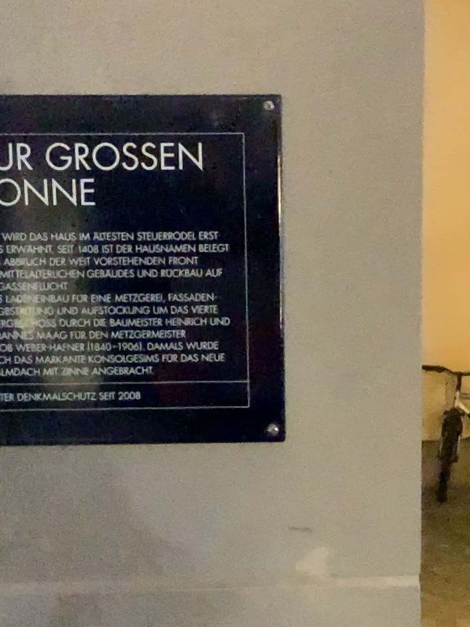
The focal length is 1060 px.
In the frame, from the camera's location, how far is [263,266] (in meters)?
0.87

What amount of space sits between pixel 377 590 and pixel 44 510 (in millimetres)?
289

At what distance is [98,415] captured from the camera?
88cm

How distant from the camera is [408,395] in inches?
34.4

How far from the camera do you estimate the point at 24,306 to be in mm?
878

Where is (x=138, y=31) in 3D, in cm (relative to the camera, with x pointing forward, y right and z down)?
(87, -7, -22)

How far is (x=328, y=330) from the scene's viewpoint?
873 mm

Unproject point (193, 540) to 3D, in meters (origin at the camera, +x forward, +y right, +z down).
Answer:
(0.89, -0.04, 0.19)

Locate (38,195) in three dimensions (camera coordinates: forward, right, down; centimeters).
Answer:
(87, -16, -9)

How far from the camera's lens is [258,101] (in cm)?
86

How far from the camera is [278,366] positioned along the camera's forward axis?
0.88 meters

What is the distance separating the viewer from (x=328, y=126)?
864mm

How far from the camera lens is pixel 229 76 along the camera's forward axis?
0.87m
